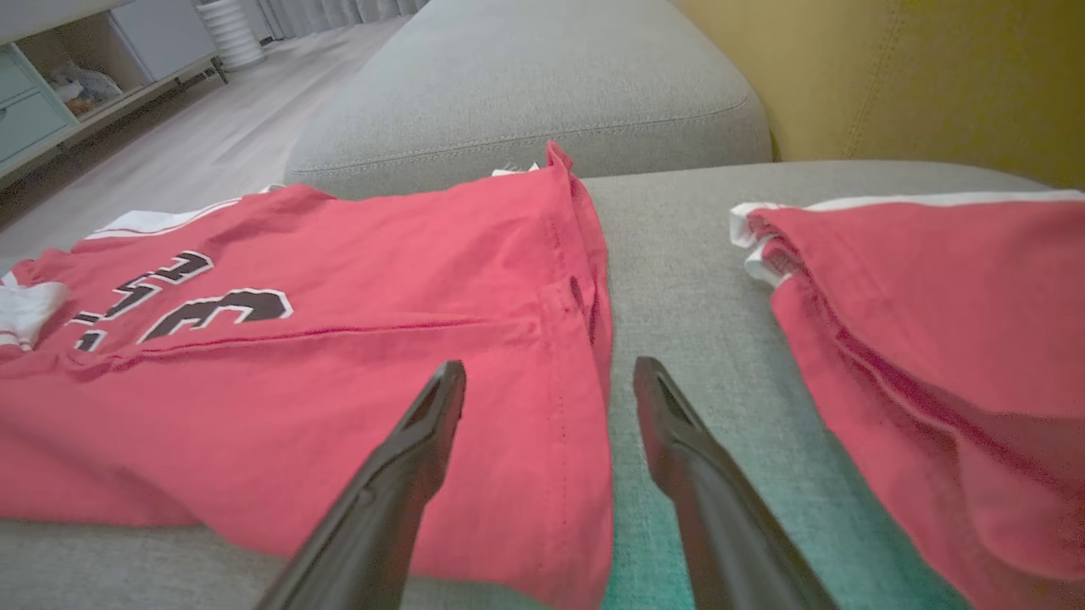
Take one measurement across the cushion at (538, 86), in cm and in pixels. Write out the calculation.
Real size ≈ 48.3 cm
Edges: (325, 106), (735, 69)
Size in pixels = √((735 - 325)² + (106 - 69)²) = 412 px
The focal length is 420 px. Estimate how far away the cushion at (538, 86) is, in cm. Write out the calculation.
Distance = focal length · real size / size in pixels = 420 · 48.3 / 412 = 49.2 cm
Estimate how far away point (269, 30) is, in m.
2.945
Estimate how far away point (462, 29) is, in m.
0.613
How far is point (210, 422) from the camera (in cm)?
14.3
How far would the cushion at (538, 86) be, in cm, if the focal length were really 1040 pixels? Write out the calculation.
Distance = focal length · real size / size in pixels = 1040 · 48.3 / 412 = 121.9 cm
